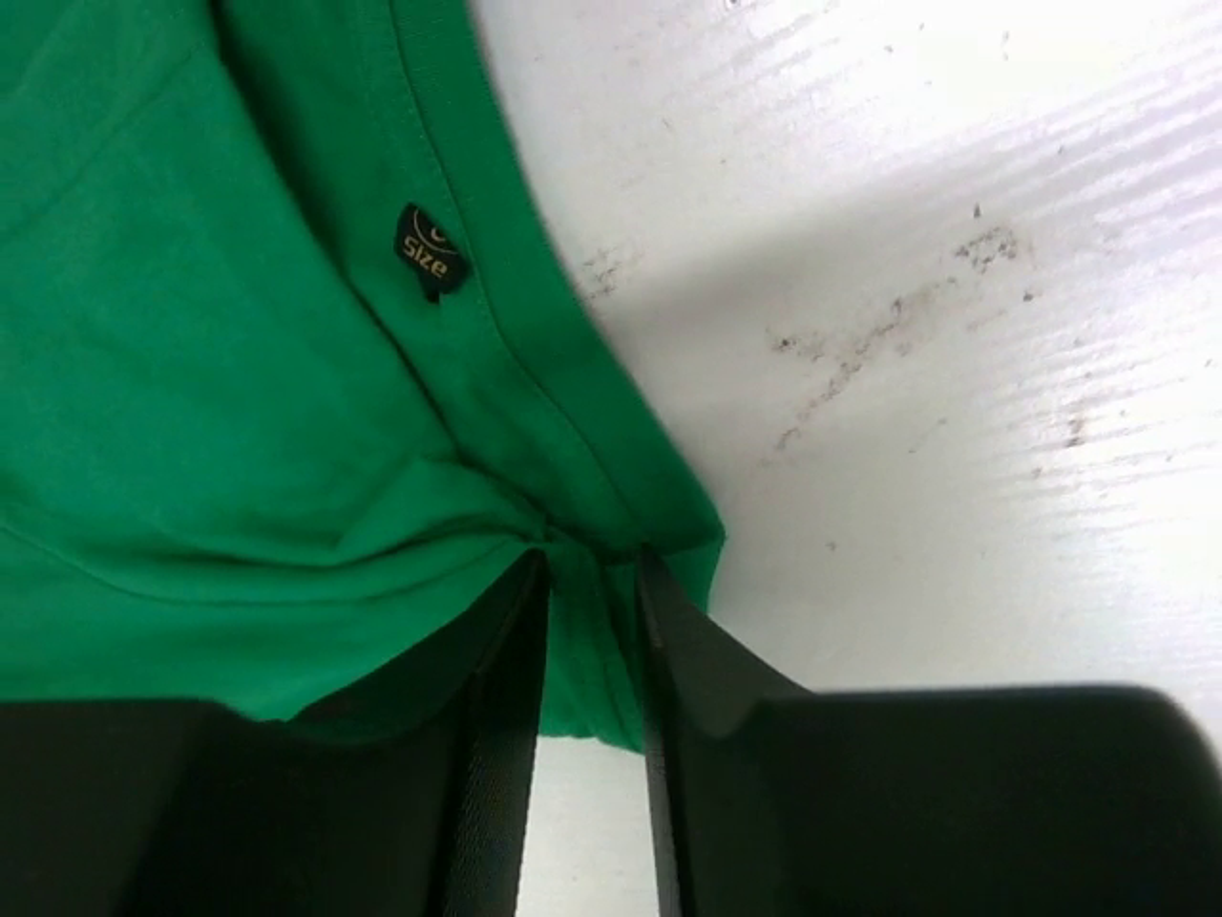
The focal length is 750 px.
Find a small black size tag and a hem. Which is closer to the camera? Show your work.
Small black size tag: pixel (430, 253), depth ≈ 14.6 cm
Hem: pixel (583, 631), depth ≈ 16.9 cm
Depths: 14.6 < 16.9
Answer: small black size tag
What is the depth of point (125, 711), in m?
0.035
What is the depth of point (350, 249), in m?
0.154
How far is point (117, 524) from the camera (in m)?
0.215
